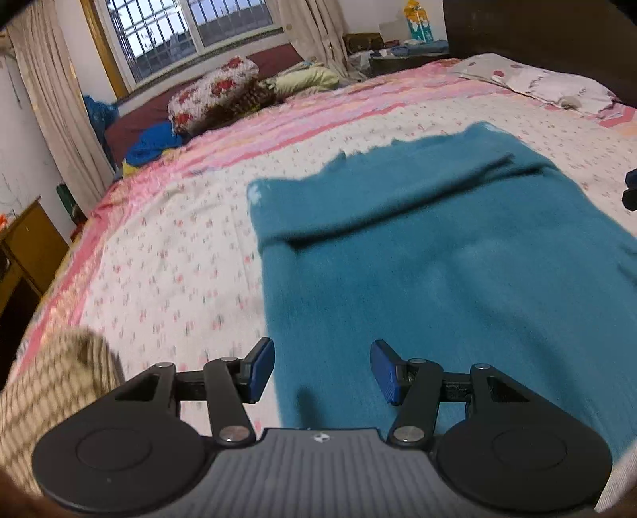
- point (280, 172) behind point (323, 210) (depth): 215 millimeters
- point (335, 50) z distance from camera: 1738 millimeters
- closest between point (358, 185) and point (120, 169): Point (358, 185)
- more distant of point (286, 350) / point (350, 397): Point (286, 350)
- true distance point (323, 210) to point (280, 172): 261 millimeters
